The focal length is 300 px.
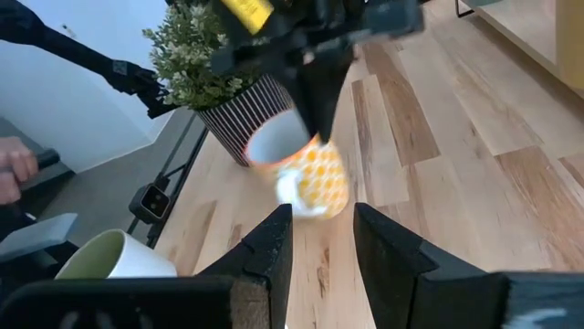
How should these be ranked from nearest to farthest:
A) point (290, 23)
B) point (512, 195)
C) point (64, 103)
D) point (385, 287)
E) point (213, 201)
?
point (385, 287)
point (290, 23)
point (512, 195)
point (213, 201)
point (64, 103)

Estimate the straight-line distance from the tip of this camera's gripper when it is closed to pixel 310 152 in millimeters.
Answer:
160

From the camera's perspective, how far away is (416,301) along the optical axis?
0.062m

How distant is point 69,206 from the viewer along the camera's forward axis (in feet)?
9.368

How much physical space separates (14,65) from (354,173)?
134.56 inches

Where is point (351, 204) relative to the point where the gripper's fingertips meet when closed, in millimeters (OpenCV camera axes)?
(49, 26, 223)

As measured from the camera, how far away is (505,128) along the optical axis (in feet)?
1.025

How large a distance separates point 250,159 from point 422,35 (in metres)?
0.430

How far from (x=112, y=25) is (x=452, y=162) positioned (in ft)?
11.040

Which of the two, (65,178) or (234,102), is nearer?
(234,102)

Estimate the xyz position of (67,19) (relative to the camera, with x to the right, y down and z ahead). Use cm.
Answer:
(-199.3, -125.0, 252.6)

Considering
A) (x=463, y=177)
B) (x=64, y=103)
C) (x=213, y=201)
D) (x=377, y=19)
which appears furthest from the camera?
(x=64, y=103)

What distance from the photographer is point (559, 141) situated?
0.907ft

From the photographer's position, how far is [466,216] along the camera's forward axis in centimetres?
26.5

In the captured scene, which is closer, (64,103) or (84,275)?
(84,275)

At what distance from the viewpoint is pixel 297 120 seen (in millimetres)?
324

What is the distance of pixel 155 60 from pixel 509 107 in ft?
1.416

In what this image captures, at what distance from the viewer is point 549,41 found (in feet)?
1.011

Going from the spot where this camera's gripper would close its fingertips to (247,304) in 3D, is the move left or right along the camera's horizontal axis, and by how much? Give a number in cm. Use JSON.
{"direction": "left", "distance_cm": 1.7}

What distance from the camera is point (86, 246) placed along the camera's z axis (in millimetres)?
337

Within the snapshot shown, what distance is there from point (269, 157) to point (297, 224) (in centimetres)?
8.9

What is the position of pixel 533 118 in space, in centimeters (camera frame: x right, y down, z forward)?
(24.6, -4.8, 30.7)

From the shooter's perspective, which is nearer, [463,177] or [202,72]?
[463,177]

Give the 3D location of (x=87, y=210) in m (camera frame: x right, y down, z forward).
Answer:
(-1.880, 0.409, 2.602)

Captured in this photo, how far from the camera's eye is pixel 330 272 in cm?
28.4

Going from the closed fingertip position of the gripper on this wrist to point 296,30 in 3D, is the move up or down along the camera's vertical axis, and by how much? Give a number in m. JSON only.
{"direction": "up", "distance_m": 0.124}

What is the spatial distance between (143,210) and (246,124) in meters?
0.202
